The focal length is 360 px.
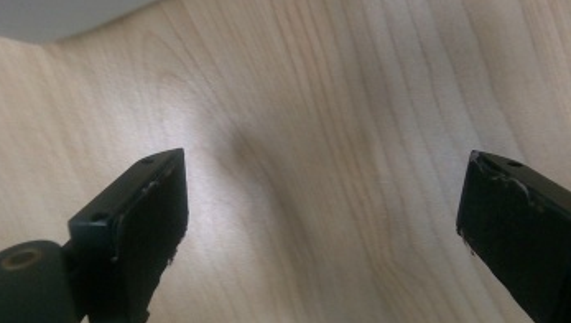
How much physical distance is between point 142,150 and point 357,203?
0.279ft

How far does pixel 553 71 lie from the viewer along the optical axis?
0.132m

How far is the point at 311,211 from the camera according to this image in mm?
139

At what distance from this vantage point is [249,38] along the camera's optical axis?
130 mm

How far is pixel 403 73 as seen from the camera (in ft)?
0.433

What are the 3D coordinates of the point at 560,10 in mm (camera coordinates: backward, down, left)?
(-129, -55, -101)

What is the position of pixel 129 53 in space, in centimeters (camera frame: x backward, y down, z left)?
(-13.1, -4.0, 5.8)

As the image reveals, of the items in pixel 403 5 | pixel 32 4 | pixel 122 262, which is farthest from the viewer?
pixel 403 5

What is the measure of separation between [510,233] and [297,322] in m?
0.094

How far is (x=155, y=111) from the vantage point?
5.27 inches

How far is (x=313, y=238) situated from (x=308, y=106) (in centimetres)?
5.1

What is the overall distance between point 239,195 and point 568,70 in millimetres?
133

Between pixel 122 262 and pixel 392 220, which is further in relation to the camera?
pixel 392 220

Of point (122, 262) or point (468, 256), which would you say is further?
point (468, 256)

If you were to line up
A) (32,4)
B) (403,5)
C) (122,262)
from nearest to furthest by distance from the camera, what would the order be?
(122,262)
(32,4)
(403,5)

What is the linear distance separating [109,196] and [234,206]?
7.1cm

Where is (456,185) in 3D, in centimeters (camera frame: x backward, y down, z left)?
(-13.8, 0.9, -6.6)

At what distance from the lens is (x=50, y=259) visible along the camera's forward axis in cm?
6.1

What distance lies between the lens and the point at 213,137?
13.5 centimetres

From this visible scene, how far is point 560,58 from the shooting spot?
0.430 feet

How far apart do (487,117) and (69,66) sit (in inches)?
6.22

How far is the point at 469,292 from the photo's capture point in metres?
0.144
